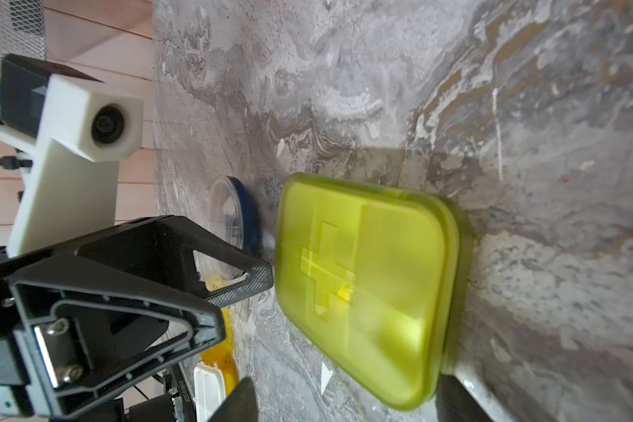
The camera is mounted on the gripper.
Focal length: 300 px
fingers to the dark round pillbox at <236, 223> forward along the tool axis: 132 millimeters
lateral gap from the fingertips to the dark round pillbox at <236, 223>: 84 millimeters left
